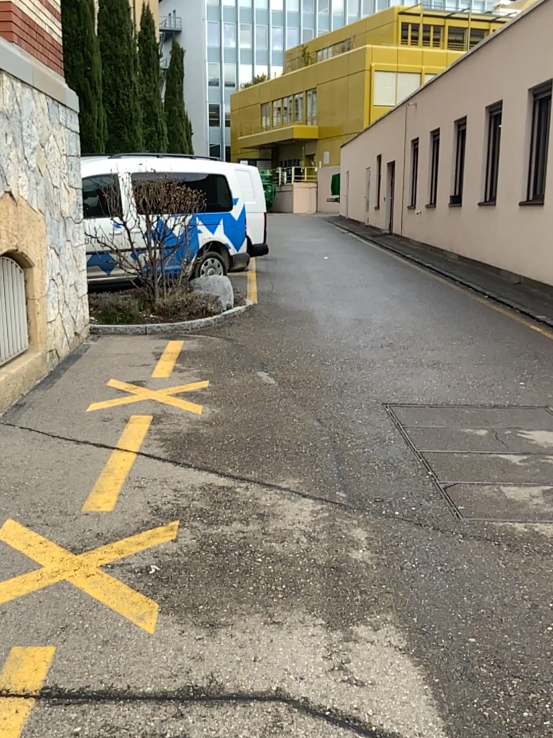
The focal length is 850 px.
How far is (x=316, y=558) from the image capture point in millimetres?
3624

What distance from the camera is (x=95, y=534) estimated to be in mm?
3798

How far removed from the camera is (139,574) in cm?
338

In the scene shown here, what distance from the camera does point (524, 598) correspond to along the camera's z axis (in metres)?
3.32

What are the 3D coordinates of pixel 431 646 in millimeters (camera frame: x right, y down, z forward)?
(538, 961, 2936)

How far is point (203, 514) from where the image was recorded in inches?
160

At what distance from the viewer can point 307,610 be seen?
3.16 meters

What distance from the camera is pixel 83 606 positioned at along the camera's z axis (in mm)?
3116

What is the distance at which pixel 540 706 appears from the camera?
2.61 meters

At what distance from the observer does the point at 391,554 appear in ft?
12.1
